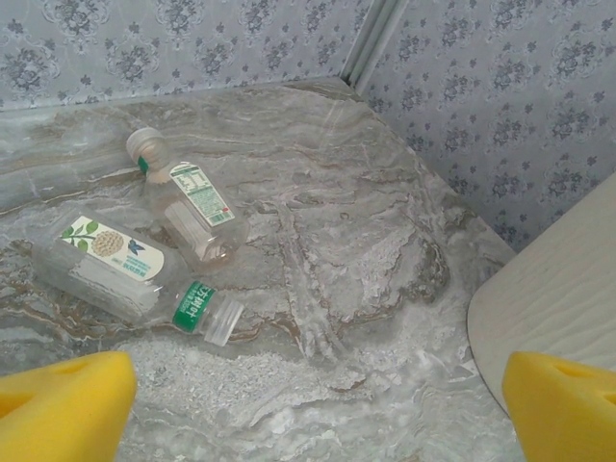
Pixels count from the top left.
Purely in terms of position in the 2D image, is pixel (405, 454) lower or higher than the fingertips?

lower

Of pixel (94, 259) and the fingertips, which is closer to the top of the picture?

pixel (94, 259)

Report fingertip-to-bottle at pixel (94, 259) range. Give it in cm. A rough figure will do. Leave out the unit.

25

